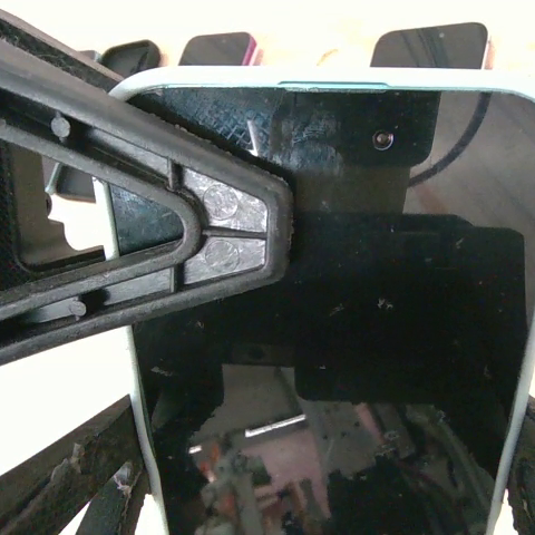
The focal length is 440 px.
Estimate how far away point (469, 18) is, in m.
0.266
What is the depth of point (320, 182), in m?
0.076
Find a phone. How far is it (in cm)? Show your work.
Location: (453, 45)
Edges: (376, 45), (487, 45)
Apparent span = 487 - 376 = 111 px
Physical span ≈ 7.0 cm
Depth = focal length × physical span / apparent span = 440 × 7.0 / 111 = 27.7 cm
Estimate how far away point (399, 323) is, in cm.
8.2
